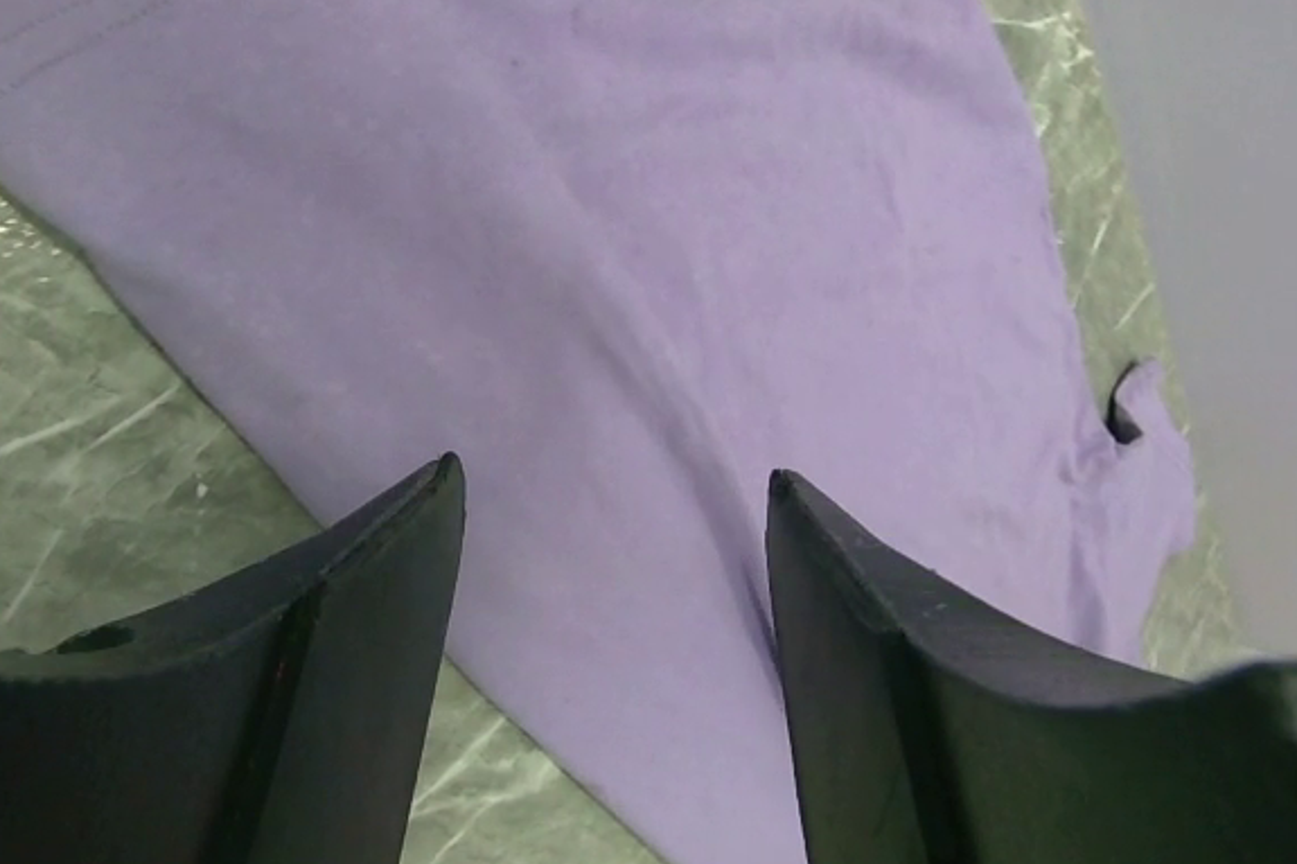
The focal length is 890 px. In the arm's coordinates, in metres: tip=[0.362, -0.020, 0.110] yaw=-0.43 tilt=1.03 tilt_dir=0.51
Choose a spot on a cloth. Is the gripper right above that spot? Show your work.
Cloth: at (594, 165)
Spot straight below the gripper: (356, 418)
Offset right in the picture ≈ 0.073 m
Offset up in the picture ≈ 0.068 m
Picture right, in the arm's axes = (cos(yaw), sin(yaw)) = (cos(-0.43), sin(-0.43)) = (0.909, -0.417)
Picture up, in the arm's axes = (-sin(yaw), cos(yaw)) = (0.417, 0.909)
Move = offset right * picture right + offset up * picture up = 0.073 * (0.909, -0.417) + 0.068 * (0.417, 0.909) = (0.095, 0.031) m
Target = tip + move = (0.362, -0.020) + (0.095, 0.031) = (0.457, 0.011) m
Length of the move = sqrt(0.095^2 + 0.031^2) = 0.100 m
Lined up (within 0.02 m)? 0.100 >= 0.02, so no
